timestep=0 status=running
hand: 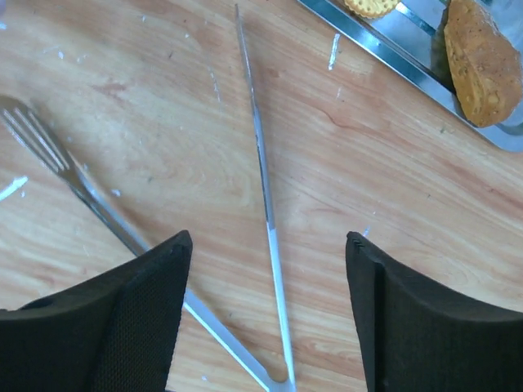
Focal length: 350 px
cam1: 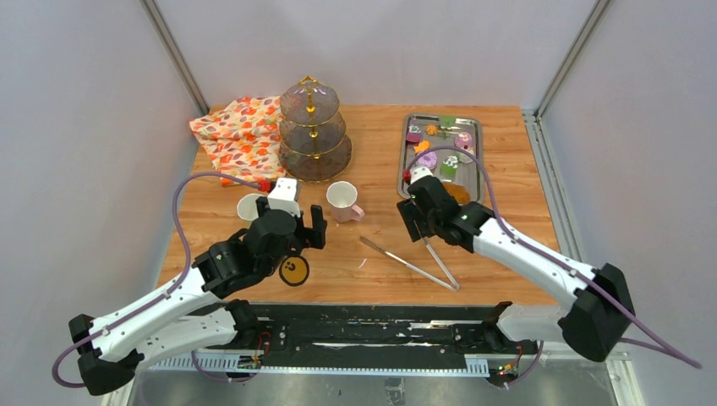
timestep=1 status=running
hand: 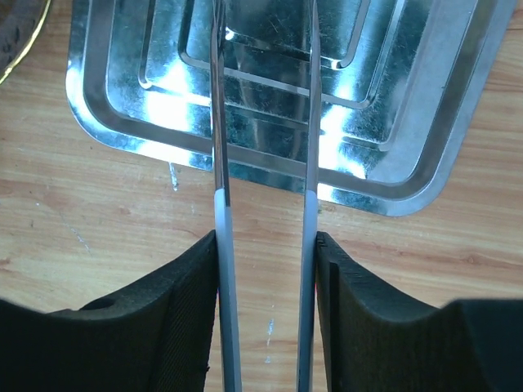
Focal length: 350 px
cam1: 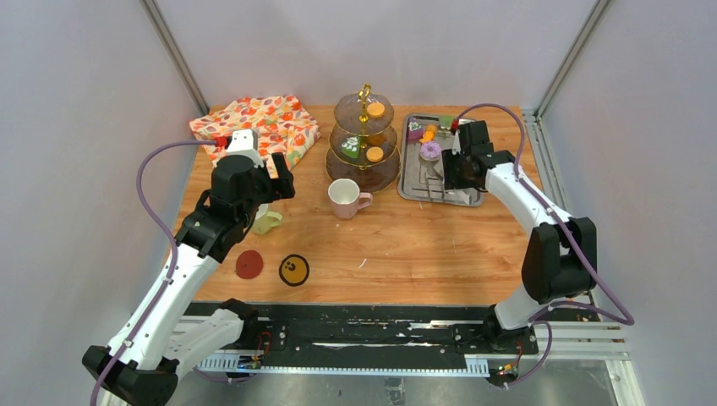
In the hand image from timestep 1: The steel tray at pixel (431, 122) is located 0.154 m from the end effector's fingertips.
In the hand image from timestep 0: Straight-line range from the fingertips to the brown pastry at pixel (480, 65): 0.208 m.
